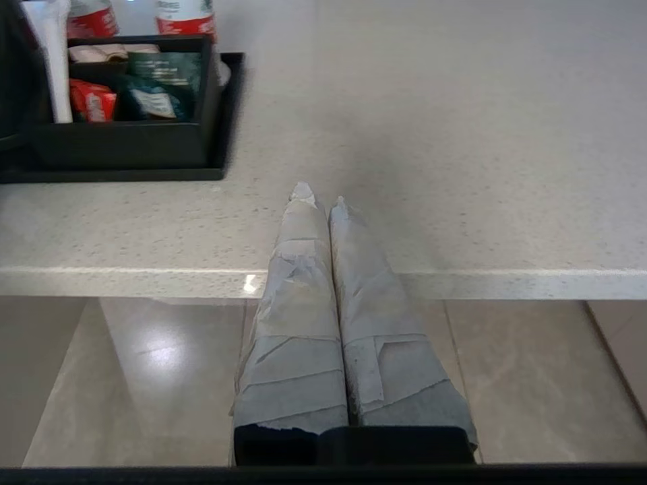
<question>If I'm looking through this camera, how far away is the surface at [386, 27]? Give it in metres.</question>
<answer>About 0.615m from the camera.</answer>
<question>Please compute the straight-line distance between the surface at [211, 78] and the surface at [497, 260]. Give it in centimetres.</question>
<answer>The distance is about 30.4cm.</answer>
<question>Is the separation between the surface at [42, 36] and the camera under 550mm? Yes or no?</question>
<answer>Yes.</answer>
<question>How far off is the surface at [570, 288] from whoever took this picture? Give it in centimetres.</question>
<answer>It's about 37.3cm away.</answer>
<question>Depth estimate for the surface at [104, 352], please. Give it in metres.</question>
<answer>About 1.233m.</answer>
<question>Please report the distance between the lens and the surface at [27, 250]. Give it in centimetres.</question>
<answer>That's 33.6cm.</answer>
